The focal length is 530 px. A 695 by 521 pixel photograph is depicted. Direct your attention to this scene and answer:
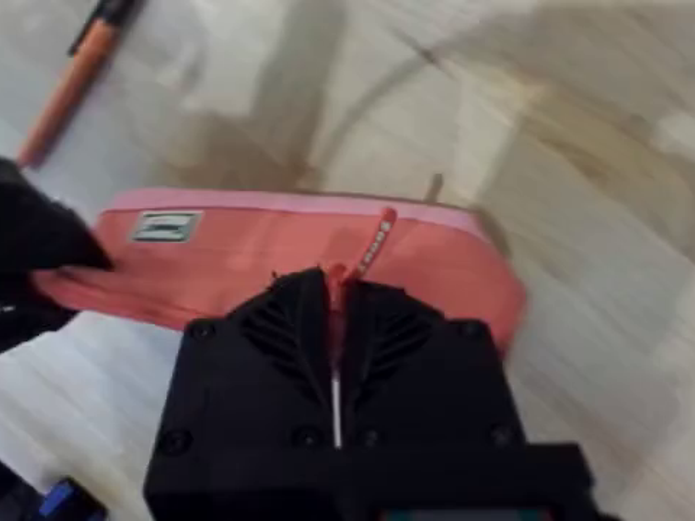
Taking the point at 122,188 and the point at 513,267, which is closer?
the point at 513,267

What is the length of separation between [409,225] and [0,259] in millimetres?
170

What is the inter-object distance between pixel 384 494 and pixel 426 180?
19.2 cm

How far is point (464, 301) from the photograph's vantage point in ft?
0.727

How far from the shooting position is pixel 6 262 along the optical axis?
0.209 meters

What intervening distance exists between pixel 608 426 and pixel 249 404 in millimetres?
233

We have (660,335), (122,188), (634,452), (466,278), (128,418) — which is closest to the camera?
(466,278)

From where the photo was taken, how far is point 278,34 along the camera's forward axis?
0.864ft

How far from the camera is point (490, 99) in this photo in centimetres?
24.9

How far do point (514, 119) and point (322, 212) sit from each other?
0.100 m

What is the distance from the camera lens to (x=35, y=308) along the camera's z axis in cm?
23.0

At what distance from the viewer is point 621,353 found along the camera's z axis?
0.892ft

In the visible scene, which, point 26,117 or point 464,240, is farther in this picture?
point 26,117

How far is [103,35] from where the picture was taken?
27.7 centimetres

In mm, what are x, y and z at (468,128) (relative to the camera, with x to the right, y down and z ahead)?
(58, -64, 255)

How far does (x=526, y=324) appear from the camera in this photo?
0.919 ft

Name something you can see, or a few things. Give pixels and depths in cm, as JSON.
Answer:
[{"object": "orange pen", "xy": [73, 80], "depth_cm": 29.1}, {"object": "bag", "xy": [228, 248], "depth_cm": 24.8}]

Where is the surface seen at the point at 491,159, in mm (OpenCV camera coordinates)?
(70, -49, 257)
